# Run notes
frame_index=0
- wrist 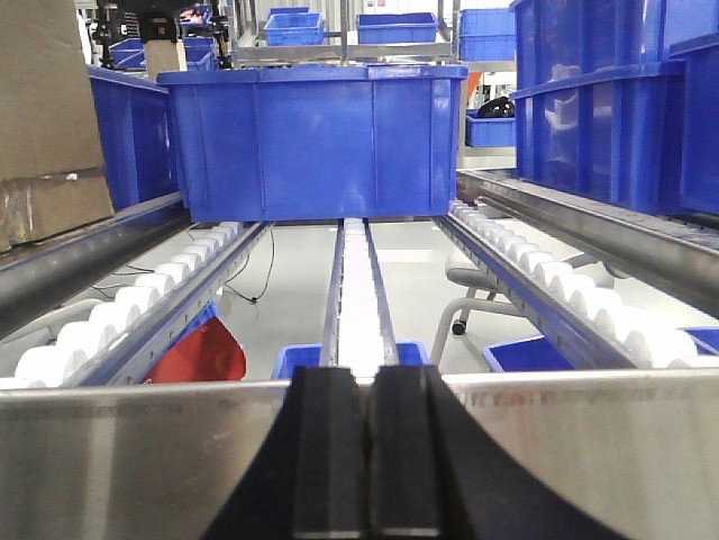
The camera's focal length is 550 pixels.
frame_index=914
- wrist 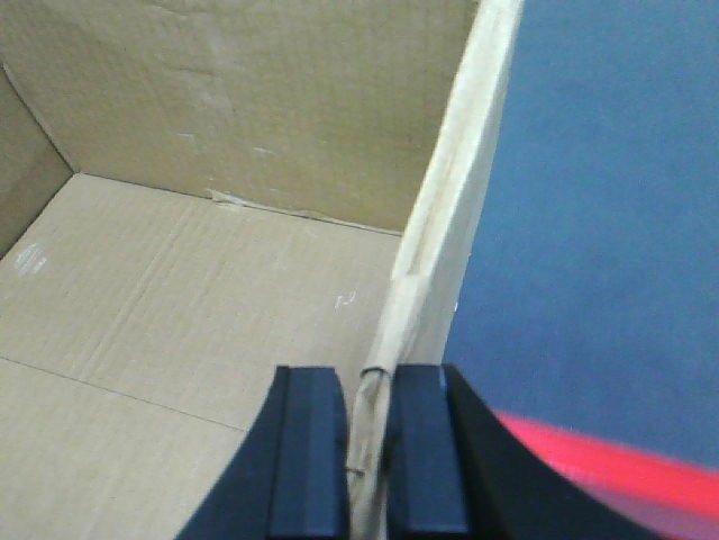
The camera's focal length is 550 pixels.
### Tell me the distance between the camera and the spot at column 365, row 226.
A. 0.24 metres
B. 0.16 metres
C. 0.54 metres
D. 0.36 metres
D

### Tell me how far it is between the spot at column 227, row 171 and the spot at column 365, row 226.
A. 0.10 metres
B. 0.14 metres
A

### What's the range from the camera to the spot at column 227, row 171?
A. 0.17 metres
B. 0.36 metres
B

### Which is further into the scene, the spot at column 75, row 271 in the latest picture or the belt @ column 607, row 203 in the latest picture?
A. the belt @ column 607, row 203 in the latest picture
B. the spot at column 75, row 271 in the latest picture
A

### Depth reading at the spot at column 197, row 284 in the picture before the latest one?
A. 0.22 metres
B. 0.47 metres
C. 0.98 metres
B

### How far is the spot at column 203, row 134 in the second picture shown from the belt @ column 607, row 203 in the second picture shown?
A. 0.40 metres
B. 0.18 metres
A

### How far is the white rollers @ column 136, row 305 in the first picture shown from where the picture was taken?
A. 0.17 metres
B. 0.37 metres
B

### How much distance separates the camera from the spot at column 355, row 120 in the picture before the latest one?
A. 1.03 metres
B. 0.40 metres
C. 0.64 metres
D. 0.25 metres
C

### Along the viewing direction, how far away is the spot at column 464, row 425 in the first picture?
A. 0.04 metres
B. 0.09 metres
B

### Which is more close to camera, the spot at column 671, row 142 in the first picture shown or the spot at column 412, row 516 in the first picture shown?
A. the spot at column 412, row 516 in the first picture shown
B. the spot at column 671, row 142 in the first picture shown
A

